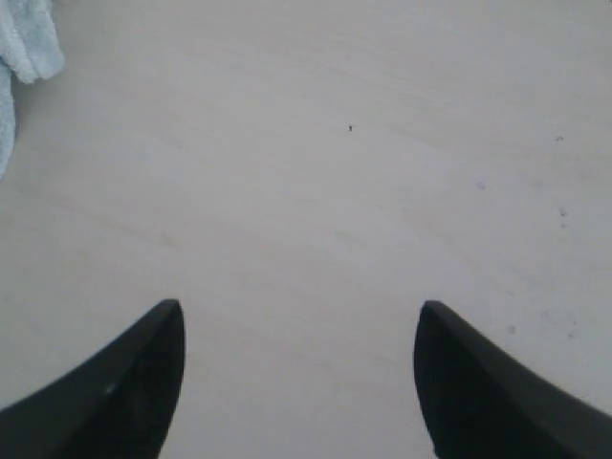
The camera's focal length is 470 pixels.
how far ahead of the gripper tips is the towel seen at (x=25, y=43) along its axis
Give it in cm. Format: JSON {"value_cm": 19.3}
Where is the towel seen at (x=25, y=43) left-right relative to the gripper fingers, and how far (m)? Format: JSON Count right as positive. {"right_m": -0.160}
